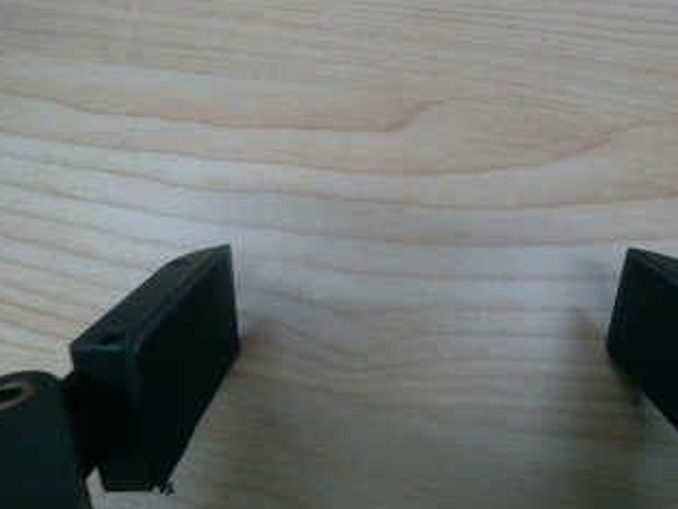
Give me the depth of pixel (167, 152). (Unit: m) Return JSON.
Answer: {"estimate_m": 0.163}
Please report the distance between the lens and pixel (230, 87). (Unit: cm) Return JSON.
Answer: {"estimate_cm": 17.2}
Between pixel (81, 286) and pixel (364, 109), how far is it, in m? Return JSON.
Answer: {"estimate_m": 0.107}
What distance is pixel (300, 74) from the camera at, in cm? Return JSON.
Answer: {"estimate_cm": 17.2}
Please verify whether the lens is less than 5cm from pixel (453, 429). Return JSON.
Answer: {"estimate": false}
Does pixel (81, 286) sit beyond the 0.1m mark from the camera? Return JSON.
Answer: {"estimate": true}
